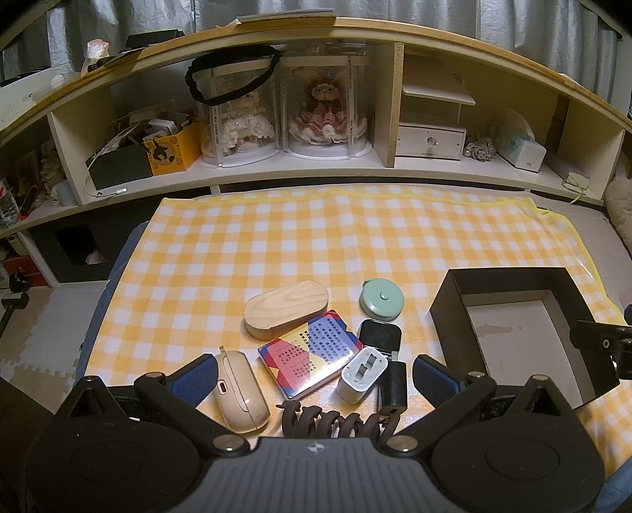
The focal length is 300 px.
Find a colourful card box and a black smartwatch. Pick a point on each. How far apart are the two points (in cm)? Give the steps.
Colourful card box: at (310, 357), depth ~ 27.1 cm
Black smartwatch: at (380, 336), depth ~ 29.6 cm
Difference across the image ~ 7.2 cm
Depth difference = 29.6 - 27.1 = 2.5 cm
Distance = sqrt(difference across the image**2 + depth difference**2) = sqrt(7.2**2 + 2.5**2) = 7.6 cm
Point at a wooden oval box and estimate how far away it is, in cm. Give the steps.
Location: (286, 309)
Opposite edges: (245, 325), (327, 292)
Size in pixels = sqrt((327 - 245)**2 + (325 - 292)**2) = 88 px
Real size ~ 9.2 cm
Distance from the camera = focal length * real size / size in pixels = 300 * 9.2 / 88 = 31.4 cm
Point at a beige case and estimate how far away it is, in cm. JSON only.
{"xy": [241, 390], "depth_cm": 22.5}
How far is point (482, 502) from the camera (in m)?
0.037
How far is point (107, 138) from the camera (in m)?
0.557
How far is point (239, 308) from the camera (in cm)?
32.0
